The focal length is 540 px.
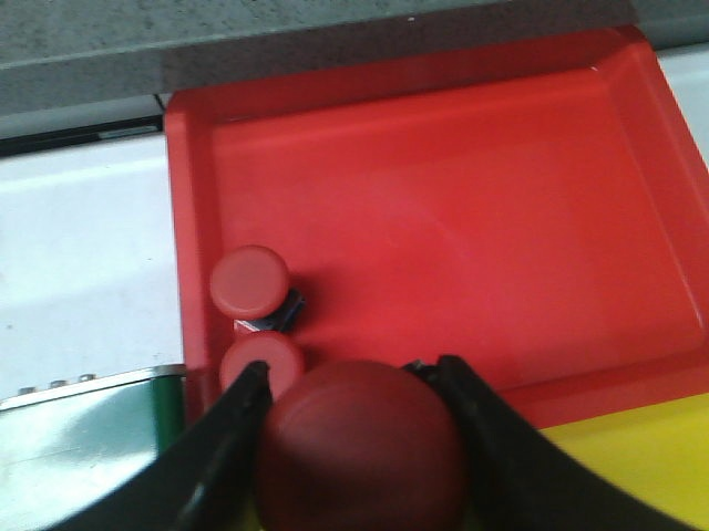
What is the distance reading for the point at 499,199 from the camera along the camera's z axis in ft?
1.19

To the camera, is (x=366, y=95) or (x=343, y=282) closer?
(x=343, y=282)

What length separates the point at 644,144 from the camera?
36.4 centimetres

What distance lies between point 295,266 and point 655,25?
29.0 cm

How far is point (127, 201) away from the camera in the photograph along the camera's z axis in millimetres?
365

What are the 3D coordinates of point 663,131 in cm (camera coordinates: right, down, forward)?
(19.9, -7.8, 35.1)

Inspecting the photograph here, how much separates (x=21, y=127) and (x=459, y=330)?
1.017 feet

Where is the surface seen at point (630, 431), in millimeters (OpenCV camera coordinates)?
(160, 103, 315)

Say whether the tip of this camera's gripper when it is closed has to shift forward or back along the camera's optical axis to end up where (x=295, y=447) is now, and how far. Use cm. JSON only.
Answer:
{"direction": "back", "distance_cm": 2.8}

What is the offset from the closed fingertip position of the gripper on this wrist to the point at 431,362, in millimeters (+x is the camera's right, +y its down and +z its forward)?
(45, 34, 210)

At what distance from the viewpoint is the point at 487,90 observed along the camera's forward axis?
1.279 feet

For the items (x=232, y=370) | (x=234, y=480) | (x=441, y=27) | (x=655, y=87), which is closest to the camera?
(x=234, y=480)

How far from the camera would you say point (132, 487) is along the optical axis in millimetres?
70

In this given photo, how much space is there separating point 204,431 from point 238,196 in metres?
0.29

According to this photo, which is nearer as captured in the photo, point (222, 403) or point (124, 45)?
point (222, 403)

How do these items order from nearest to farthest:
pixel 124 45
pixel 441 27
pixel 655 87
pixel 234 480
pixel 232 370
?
pixel 234 480 → pixel 232 370 → pixel 124 45 → pixel 441 27 → pixel 655 87

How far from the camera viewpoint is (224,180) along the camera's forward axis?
14.41 inches

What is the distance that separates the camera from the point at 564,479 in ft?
0.23

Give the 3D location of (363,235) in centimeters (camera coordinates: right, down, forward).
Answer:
(0.8, -1.2, 35.4)

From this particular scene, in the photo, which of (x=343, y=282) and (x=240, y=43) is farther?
(x=343, y=282)

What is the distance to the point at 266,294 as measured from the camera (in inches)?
10.33

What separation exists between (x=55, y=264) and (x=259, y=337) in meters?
0.18

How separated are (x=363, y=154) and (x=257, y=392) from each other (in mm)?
292

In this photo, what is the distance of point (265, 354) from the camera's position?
252 millimetres

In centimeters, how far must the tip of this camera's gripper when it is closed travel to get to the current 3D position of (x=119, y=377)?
18.1

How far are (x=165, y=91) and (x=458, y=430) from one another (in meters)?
0.30

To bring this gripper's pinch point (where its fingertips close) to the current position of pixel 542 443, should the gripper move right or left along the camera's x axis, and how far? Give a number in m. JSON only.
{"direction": "right", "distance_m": 0.025}
